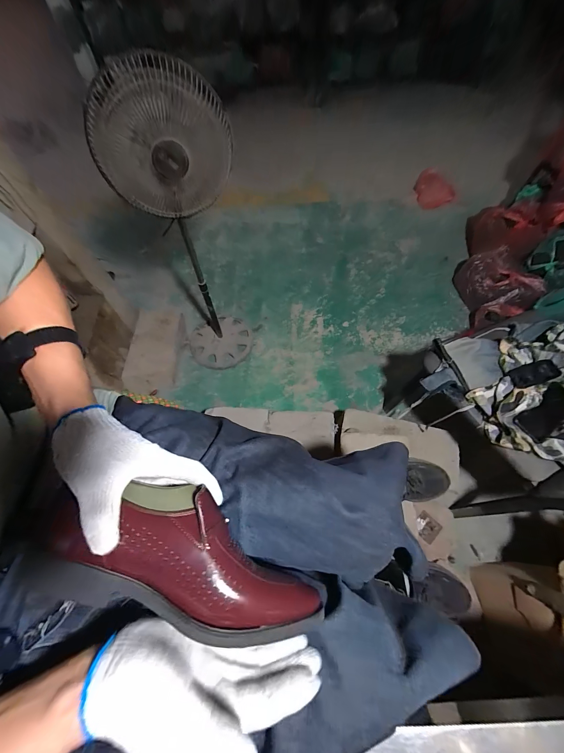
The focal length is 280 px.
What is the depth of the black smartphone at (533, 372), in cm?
71.1
